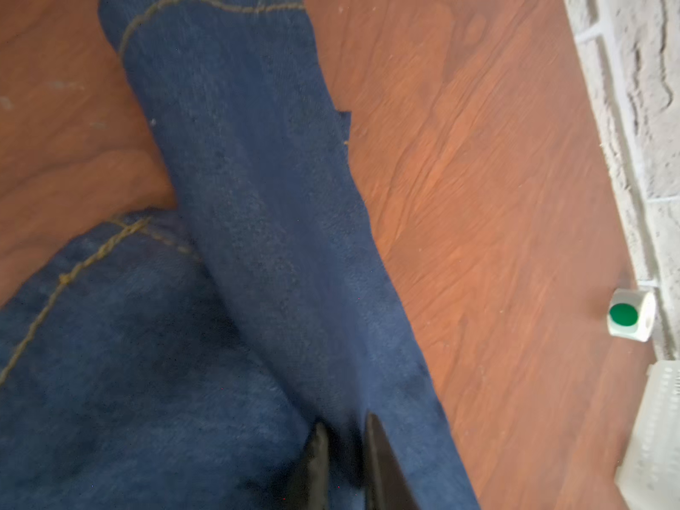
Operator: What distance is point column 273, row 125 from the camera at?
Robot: 10.9 centimetres
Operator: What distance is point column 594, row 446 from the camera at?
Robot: 32.5 centimetres
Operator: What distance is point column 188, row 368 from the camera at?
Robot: 9.7 centimetres
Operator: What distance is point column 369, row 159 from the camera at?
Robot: 14.7 centimetres
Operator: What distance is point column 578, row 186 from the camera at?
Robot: 26.9 centimetres
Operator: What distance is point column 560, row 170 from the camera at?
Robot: 24.9 centimetres
